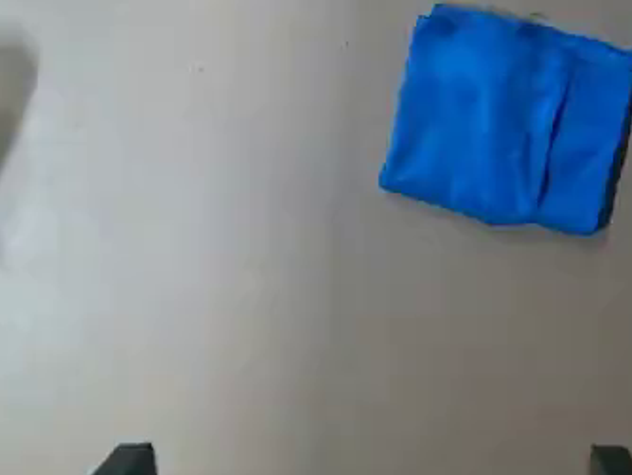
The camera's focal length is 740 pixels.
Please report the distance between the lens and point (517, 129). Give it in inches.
20.7 inches

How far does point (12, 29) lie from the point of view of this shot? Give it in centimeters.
59.5 centimeters

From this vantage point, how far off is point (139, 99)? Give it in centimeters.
58.7 centimeters

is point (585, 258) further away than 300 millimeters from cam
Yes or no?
Yes

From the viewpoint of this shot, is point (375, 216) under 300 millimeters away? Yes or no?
No

